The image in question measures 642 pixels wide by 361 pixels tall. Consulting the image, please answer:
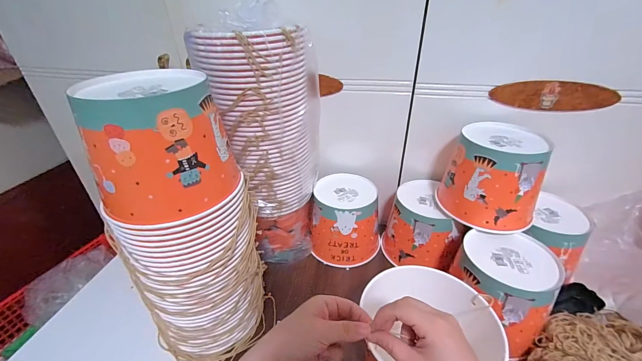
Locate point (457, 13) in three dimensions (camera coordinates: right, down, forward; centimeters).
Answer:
(36.6, -44.6, 77.0)

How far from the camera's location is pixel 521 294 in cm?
38.7

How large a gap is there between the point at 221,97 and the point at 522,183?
462mm

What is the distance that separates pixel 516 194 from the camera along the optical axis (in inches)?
17.44

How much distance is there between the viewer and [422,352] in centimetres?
25.8

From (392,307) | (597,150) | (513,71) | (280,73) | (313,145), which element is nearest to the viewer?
(392,307)

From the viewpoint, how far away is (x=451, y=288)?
0.393m

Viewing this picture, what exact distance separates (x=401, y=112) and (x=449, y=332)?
496 millimetres

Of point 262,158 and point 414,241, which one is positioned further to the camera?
point 414,241

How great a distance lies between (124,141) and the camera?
273mm

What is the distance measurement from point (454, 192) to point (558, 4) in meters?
0.525

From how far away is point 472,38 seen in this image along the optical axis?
0.776 m

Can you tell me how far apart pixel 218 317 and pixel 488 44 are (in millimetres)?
884

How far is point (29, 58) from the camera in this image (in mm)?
790

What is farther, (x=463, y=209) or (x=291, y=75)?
(x=463, y=209)

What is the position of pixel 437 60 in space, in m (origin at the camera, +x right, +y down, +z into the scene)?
(0.334, -0.345, 0.826)

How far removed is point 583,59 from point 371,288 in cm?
69.7

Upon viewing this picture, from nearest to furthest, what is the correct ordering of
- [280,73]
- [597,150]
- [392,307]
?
[392,307], [280,73], [597,150]

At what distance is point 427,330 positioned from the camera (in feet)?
0.839

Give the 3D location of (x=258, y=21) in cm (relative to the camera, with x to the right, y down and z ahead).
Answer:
(-8.2, -20.7, 37.3)

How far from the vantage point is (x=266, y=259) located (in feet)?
1.936

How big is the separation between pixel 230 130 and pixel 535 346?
0.550m
